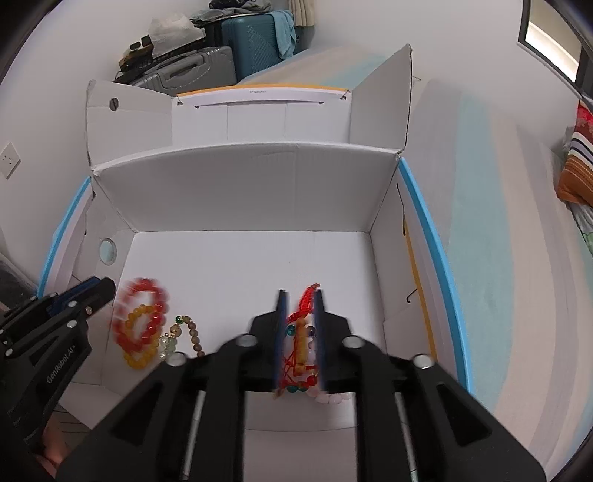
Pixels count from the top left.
- Farther one, the spot at pixel (357,136) or the spot at pixel (357,288)? Use a full sentence.
- Between the spot at pixel (357,288) and the spot at pixel (357,136), the one that lies farther from the camera is the spot at pixel (357,136).
- Please tell me the depth of the spot at pixel (331,380) as seen from the camera. Report lengths in inches. Use a full sentence.
- In camera coordinates, the spot at pixel (331,380) has a depth of 2.4 inches.
- Depth of the spot at pixel (281,46) from the viewer? Report lengths in inches. Use a full sentence.
- Measured from the camera, the spot at pixel (281,46) is 28.8 inches away.
- Work out whether the spot at pixel (141,224) or the spot at pixel (406,167) is the more distant one. Use a full sentence.
- In terms of distance to the camera, between the spot at pixel (141,224) and the spot at pixel (406,167) the larger belongs to the spot at pixel (141,224).
- Can you tell how far the spot at pixel (142,214) is from the camera? Report lengths in inches. Use a full sentence.
- The depth of the spot at pixel (142,214) is 9.3 inches.
- Judging from the image, how far is the spot at pixel (406,167) from the spot at pixel (331,380)? Report lengths in inches. Use a full sentence.
- In the real scene, the spot at pixel (406,167) and the spot at pixel (331,380) are separated by 6.9 inches, point to point.
